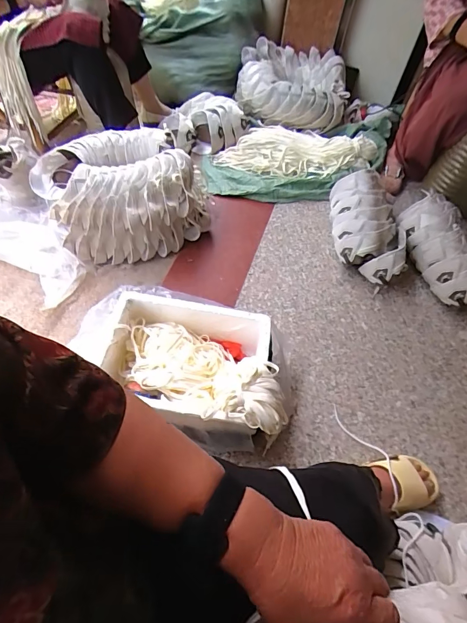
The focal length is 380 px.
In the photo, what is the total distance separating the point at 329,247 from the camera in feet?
3.94

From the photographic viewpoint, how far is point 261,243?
1193mm

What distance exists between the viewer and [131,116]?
1.50 meters

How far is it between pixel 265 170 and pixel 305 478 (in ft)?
3.80

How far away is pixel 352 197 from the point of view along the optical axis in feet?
3.71

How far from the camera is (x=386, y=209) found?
3.736 ft

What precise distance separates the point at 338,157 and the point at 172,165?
2.014 ft

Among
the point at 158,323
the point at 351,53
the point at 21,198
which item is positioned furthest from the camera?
the point at 351,53

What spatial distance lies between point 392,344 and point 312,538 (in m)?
0.81

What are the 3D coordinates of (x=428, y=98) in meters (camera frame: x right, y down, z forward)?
(0.589, -0.644, 1.161)

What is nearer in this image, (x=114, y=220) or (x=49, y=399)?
(x=49, y=399)

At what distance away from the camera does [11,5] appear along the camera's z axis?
4.248ft

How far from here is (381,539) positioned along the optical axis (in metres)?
0.39

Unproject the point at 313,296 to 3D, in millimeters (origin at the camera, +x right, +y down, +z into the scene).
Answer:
(230, -43, 1099)

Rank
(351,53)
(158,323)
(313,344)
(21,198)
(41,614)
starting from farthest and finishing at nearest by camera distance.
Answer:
(351,53)
(21,198)
(313,344)
(158,323)
(41,614)

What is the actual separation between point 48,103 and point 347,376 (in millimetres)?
1995

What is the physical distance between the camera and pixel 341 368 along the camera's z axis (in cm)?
97.4

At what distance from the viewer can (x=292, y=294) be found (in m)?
1.10

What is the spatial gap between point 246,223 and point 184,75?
90.1 cm

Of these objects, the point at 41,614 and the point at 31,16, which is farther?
the point at 31,16

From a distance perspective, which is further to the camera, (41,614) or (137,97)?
(137,97)

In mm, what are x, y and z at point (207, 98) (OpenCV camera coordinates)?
(-98, -810, 1463)

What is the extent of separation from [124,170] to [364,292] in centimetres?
75.5
